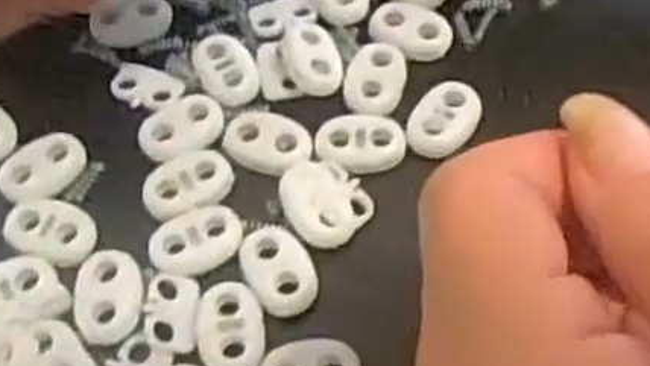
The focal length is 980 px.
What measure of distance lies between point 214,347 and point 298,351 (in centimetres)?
1.9

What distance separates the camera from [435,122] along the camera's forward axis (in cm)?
24.7

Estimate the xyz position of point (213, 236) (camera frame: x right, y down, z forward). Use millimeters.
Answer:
(-26, 13, 232)

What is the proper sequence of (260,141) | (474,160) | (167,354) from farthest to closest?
(260,141) → (167,354) → (474,160)

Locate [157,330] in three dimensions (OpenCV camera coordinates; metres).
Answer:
(-0.038, 0.033, 0.220)

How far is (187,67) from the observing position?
0.856 ft

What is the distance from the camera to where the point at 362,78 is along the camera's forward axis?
25.4 centimetres

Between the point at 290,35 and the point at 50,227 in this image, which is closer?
the point at 50,227

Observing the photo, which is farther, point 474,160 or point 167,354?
point 167,354

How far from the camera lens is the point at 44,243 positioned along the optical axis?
23.2 centimetres

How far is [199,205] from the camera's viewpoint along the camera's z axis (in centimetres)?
23.7

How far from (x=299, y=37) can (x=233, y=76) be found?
0.067 feet

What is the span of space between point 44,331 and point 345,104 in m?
0.093

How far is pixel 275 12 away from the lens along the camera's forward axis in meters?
0.270

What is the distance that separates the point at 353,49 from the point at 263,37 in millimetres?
25

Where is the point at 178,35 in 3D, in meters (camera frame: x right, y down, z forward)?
(-0.040, -0.040, 0.266)

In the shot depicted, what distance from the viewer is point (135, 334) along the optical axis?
0.223 meters

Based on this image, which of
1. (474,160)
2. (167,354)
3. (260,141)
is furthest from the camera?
(260,141)

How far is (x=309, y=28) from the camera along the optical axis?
0.261 m

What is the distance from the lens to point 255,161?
0.797ft

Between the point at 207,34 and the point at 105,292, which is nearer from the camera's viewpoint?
the point at 105,292

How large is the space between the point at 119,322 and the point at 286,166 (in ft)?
0.180

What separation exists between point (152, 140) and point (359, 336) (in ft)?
0.236
